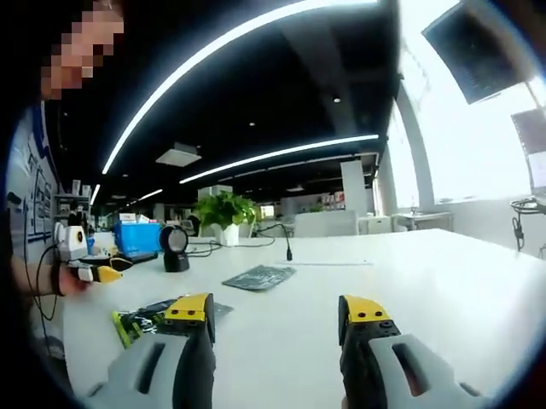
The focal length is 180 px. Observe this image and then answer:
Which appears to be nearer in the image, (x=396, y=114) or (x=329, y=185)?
(x=396, y=114)

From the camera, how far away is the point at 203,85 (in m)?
1.963

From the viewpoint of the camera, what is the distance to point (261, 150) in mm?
4233

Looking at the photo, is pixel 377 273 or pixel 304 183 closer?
pixel 377 273

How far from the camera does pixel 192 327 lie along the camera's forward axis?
6.3cm

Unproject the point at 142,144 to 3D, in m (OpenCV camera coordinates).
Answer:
(-3.202, -1.498, 2.980)

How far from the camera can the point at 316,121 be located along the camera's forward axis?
10.389 ft

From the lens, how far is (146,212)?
5024mm

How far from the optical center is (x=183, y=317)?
0.227 feet

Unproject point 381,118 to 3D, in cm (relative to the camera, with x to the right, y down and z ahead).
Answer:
(195.4, -182.8, 289.9)

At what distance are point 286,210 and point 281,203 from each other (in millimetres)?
264

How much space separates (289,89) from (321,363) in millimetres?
2933

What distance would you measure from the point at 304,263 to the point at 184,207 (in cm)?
568.0

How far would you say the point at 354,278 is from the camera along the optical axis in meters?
0.344

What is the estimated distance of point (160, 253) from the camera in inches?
26.81

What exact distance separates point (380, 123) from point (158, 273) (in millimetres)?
4075

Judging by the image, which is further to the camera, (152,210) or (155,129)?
(152,210)

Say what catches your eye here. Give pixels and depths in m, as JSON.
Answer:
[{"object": "potted green plant", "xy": [220, 215], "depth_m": 0.929}, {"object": "grey patterned packet", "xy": [258, 276], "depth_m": 0.407}, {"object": "green-edged dark packet", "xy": [145, 315], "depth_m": 0.165}]
